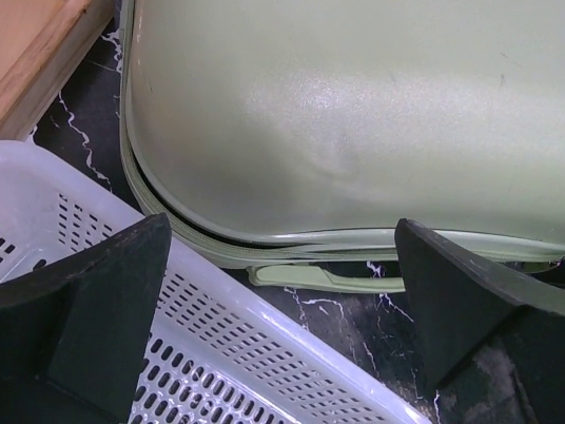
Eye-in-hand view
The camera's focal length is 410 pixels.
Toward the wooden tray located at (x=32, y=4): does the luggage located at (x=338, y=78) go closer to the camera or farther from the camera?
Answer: farther
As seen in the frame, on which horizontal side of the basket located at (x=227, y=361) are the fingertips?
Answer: right
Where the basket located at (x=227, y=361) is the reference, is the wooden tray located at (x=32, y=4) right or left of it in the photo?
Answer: left
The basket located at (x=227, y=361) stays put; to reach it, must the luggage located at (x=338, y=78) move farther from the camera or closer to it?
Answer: farther
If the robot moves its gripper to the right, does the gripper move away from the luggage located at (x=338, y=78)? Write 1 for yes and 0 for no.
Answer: 0
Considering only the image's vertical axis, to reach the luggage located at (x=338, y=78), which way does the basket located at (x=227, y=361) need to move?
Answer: up
